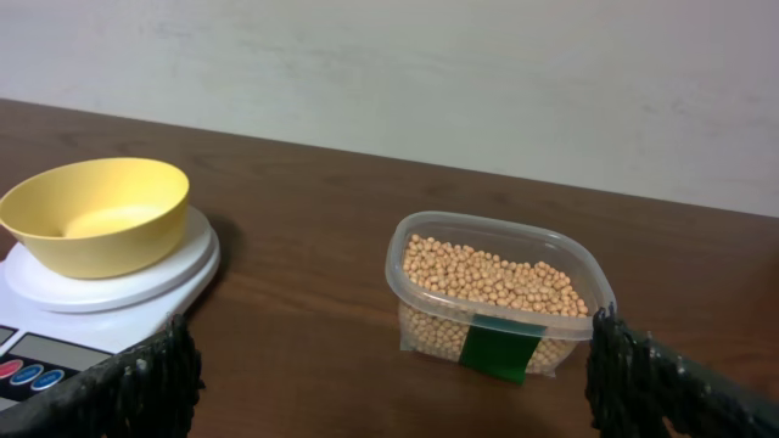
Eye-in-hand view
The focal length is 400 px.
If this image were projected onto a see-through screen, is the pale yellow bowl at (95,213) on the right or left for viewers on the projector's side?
left

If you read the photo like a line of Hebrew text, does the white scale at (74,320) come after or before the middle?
after

